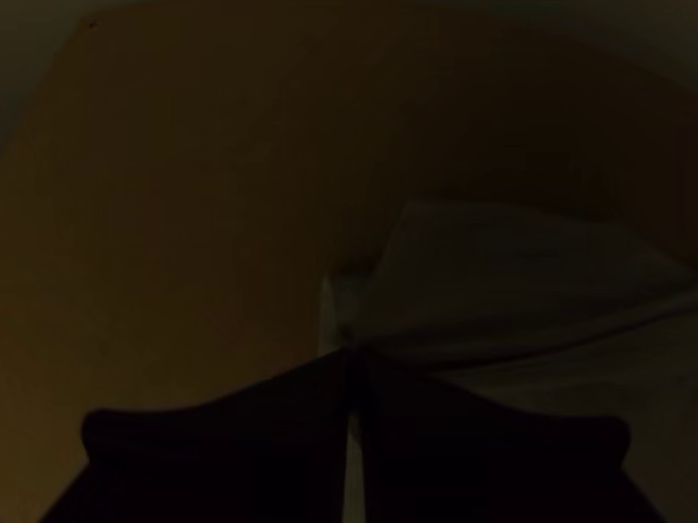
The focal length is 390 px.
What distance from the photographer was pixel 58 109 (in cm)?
22.4

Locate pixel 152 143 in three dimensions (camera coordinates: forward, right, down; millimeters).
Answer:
(215, -123, -73)

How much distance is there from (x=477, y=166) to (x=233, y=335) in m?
0.168

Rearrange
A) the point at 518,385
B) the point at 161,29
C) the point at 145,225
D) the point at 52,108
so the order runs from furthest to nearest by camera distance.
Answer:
1. the point at 161,29
2. the point at 52,108
3. the point at 145,225
4. the point at 518,385

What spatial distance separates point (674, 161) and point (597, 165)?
0.116 meters

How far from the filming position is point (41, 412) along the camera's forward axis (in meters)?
0.153

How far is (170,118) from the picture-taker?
22.2 cm

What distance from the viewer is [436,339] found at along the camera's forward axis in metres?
0.159

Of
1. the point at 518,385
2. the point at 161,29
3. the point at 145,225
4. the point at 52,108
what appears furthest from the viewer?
the point at 161,29

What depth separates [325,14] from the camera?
27.2 centimetres

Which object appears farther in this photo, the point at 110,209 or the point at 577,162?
the point at 577,162

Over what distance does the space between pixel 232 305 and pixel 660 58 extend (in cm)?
52.2

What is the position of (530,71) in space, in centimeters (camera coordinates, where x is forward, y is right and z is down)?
(26.7, 14.7, -15.4)

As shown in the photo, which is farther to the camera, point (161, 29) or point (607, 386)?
point (161, 29)

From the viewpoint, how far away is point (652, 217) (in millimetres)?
226

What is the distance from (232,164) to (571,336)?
0.202m

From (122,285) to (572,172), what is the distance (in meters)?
0.286

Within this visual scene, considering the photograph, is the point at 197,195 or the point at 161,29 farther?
the point at 161,29

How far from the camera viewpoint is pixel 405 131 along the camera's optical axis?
230 millimetres

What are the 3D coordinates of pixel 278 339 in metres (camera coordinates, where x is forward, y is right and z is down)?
(0.181, -0.033, 0.037)

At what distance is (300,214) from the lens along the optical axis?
0.204 m

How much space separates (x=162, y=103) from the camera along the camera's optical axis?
8.93 inches

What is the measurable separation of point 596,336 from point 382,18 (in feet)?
0.912
